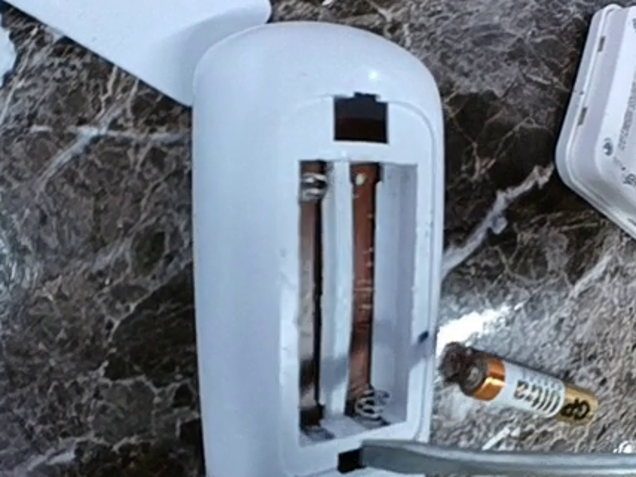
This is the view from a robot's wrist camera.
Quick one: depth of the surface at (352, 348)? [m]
0.084
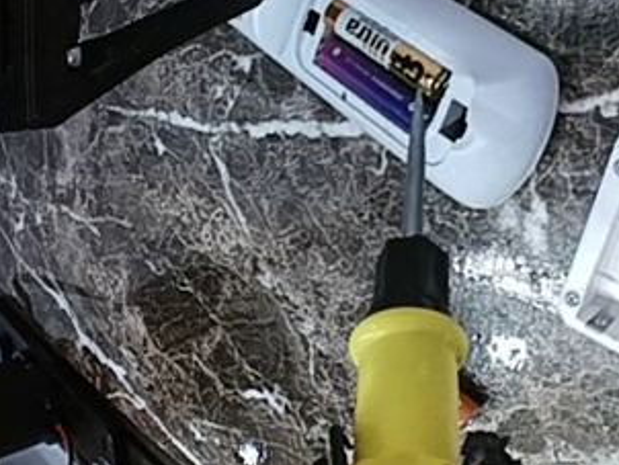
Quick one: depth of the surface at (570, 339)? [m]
0.182
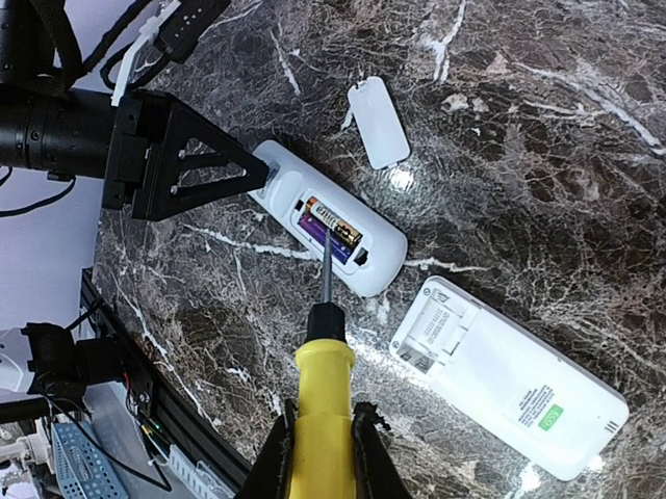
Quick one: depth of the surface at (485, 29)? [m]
0.175
